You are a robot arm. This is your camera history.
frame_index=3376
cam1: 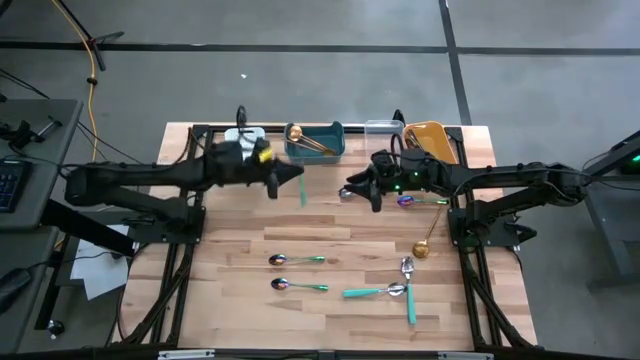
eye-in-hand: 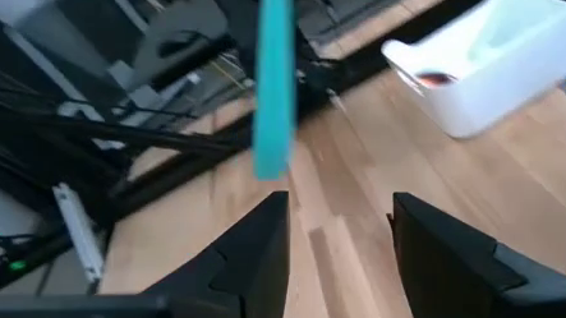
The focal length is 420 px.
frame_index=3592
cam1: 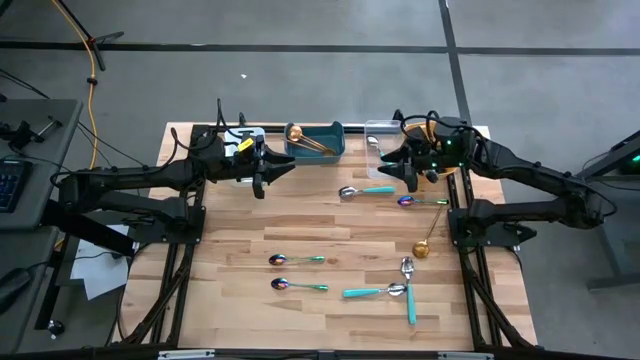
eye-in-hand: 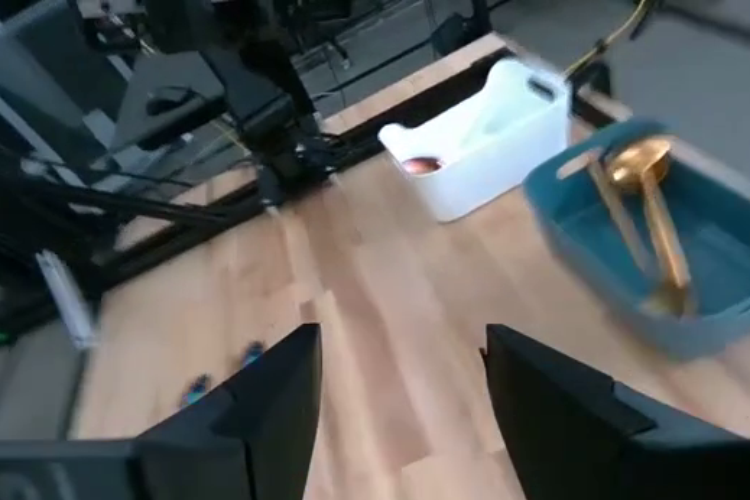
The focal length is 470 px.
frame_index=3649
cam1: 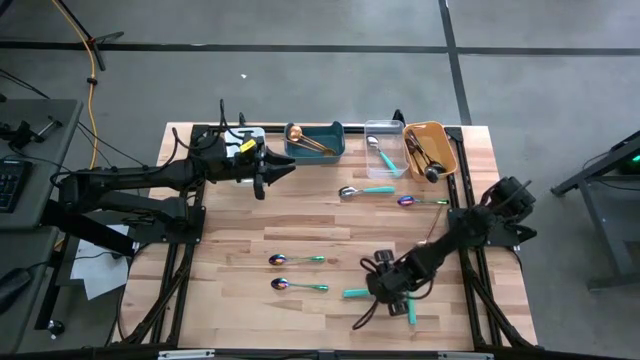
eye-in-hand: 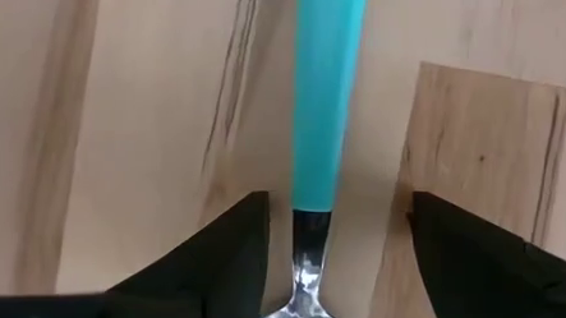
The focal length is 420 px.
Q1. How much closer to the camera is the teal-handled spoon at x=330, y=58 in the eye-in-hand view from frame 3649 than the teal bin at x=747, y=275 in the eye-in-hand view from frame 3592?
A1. 27.8 cm

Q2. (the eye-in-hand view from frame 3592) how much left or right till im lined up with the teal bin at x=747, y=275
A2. 29.6 cm right

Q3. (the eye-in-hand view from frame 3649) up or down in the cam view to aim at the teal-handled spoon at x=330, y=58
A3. up

